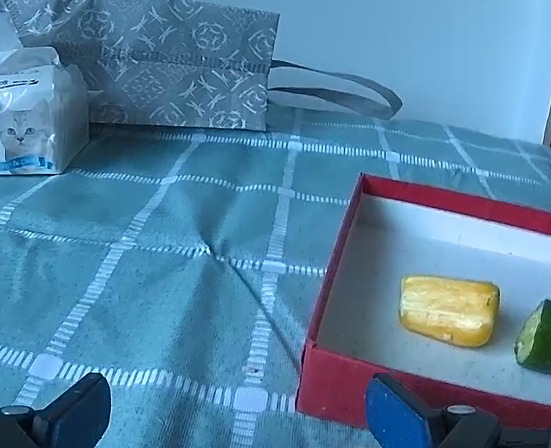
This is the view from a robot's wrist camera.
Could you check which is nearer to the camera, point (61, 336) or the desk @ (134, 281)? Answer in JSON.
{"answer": "point (61, 336)"}
